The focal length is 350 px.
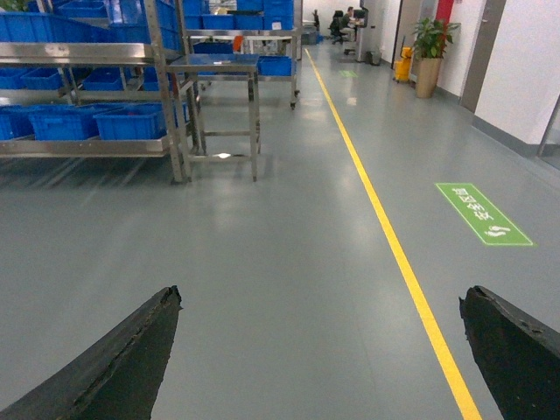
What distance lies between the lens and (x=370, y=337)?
52.35 inches

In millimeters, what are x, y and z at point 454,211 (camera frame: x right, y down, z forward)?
(1036, -38, 2166)

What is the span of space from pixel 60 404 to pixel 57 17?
2525 mm

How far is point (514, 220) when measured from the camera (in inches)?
81.70

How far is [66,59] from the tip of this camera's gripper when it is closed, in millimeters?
2374

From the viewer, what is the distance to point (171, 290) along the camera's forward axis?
95 mm

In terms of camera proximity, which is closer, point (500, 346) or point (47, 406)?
point (47, 406)

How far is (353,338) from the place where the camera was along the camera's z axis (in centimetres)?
132.6

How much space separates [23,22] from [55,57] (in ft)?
0.818

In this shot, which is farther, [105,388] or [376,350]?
[376,350]

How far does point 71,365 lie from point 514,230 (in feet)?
7.643

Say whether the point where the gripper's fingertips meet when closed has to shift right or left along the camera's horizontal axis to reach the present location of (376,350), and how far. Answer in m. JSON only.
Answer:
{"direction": "right", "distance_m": 0.319}

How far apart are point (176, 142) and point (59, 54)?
768 mm

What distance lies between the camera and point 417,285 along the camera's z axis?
1.576 m

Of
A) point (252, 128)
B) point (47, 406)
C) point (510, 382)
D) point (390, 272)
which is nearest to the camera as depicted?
point (47, 406)

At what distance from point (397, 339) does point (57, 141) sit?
2.217 meters

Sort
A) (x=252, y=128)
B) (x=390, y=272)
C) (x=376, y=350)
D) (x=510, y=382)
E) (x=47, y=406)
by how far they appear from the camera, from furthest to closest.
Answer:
(x=252, y=128) → (x=390, y=272) → (x=376, y=350) → (x=510, y=382) → (x=47, y=406)

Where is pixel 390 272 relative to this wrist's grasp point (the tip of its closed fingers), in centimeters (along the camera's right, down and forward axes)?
(48.1, 23.7, 155.5)

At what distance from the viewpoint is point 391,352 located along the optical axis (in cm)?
127.0

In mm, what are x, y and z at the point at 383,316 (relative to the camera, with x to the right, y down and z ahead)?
(391, 400, 1418)

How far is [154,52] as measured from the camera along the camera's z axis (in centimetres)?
201.8

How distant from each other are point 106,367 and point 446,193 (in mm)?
2567

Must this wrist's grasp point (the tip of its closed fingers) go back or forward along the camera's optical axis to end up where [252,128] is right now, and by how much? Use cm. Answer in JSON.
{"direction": "forward", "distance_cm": 221.9}

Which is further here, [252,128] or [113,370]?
[252,128]

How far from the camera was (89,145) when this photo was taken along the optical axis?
216.8 centimetres

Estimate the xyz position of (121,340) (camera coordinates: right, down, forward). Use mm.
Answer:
(-35, 26, 75)

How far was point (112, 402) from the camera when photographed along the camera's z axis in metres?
0.068
